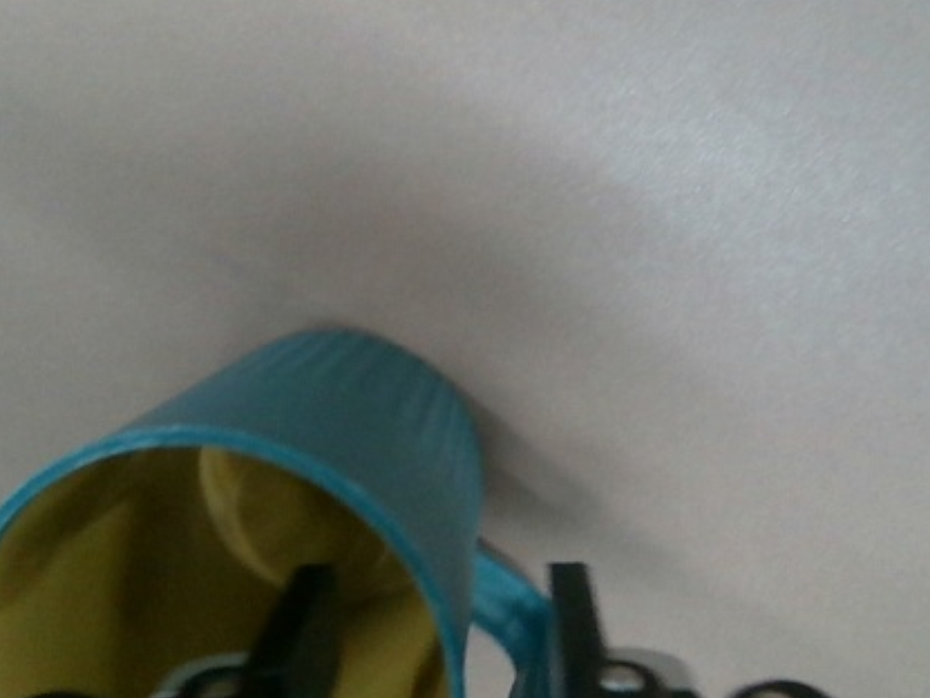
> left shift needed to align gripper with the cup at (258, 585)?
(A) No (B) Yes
B
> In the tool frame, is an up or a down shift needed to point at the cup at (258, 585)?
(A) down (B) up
A
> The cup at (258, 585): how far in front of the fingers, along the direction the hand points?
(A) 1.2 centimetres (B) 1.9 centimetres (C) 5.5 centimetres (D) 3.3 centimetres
C
